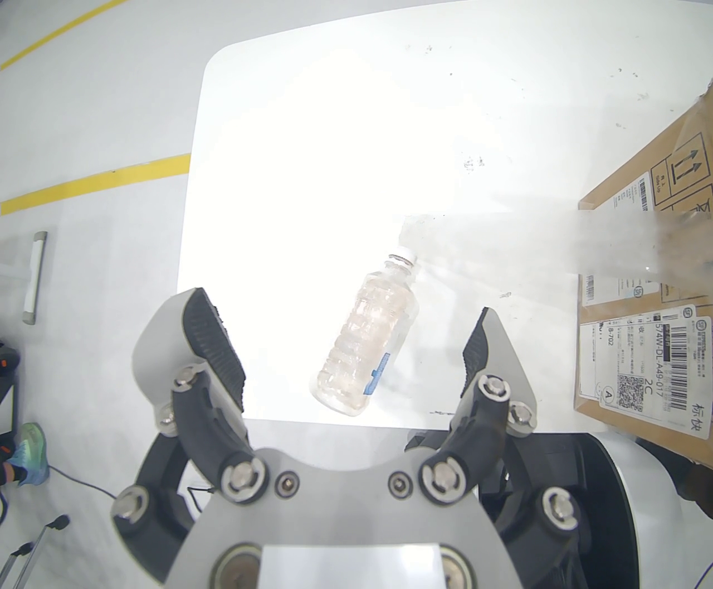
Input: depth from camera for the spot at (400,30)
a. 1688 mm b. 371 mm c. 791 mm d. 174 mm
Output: b.
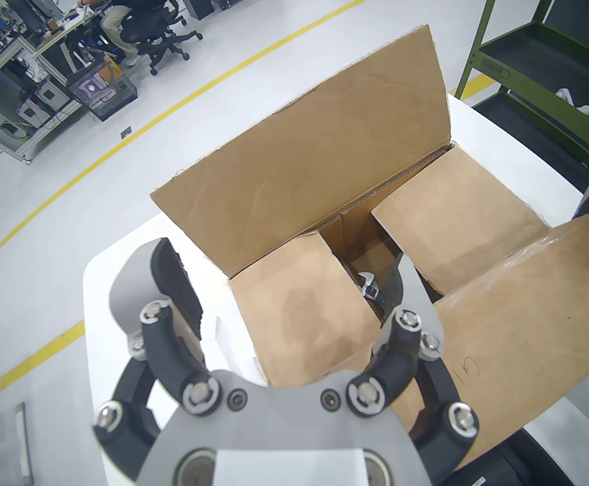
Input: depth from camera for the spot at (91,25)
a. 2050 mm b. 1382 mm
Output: a.
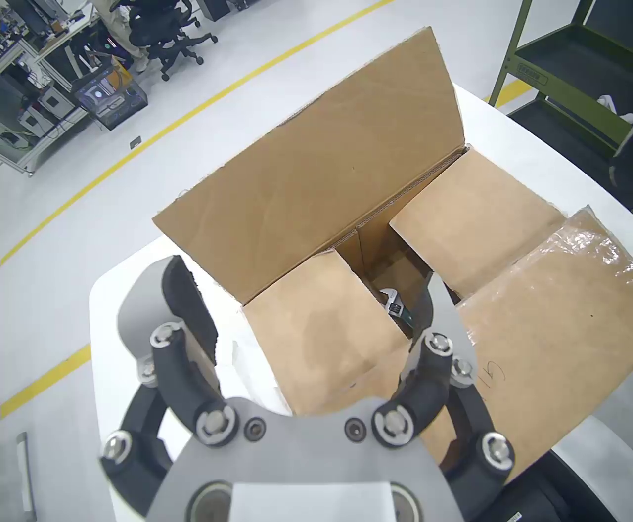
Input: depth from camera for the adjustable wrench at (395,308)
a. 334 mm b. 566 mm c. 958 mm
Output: a.
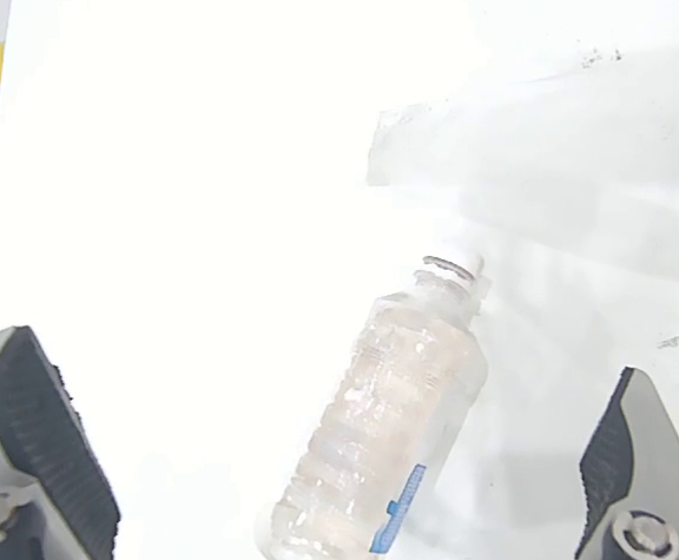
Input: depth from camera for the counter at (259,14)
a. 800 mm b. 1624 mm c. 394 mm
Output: c.
